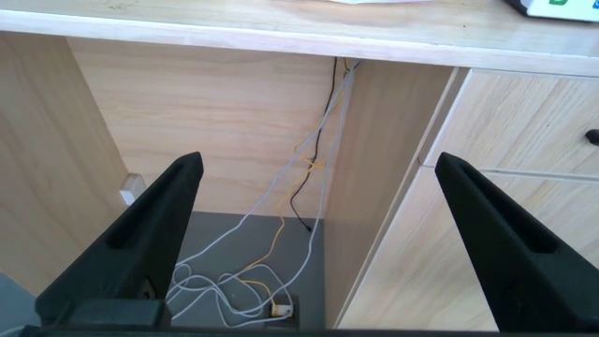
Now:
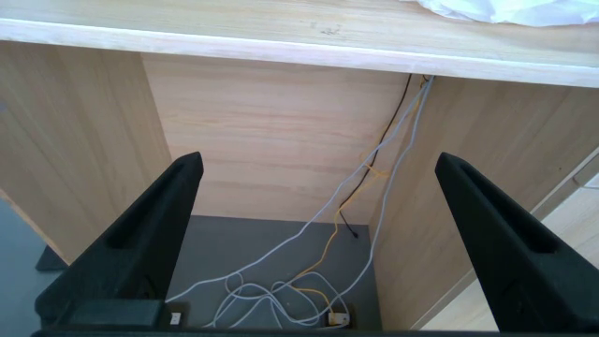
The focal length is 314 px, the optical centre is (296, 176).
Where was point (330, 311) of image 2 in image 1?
[272, 302]
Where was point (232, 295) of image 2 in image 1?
[178, 286]
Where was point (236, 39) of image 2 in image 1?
[28, 14]
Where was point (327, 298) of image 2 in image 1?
[269, 289]
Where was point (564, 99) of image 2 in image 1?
[414, 80]
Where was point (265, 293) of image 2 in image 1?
[210, 285]
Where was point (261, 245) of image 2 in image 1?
[213, 238]
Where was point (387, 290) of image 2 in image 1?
[329, 283]
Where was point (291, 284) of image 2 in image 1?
[238, 276]
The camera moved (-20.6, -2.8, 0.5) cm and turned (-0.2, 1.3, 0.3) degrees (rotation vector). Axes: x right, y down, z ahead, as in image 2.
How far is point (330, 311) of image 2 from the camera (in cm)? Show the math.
Match in image 1: (272, 302)
Lens distortion: small
With the camera's turn undone = (272, 302) rotated by (0.2, -1.3, -0.3) degrees = (266, 301)
Parallax in x = 266 - 330 = -64 px
Pixels from centre = 266 - 296 = -30 px
Depth = (focal length * move right - pixels from centre * move ahead) / parallax = (314 * (-20.6) - (-30) * 0.5) / (-64) = (-6468.4 - (-15)) / (-64) = -6453.4 / (-64) = 100.8 cm
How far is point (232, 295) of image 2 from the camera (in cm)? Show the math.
Match in image 1: (178, 286)
Lens distortion: small
With the camera's turn undone = (178, 286) rotated by (0.2, -1.3, -0.3) degrees = (171, 286)
Parallax in x = 171 - 232 = -61 px
Pixels from centre = 171 - 296 = -125 px
Depth = (focal length * move right - pixels from centre * move ahead) / parallax = (314 * (-20.6) - (-125) * 0.5) / (-61) = (-6468.4 - (-62.5)) / (-61) = -6405.9 / (-61) = 105.0 cm
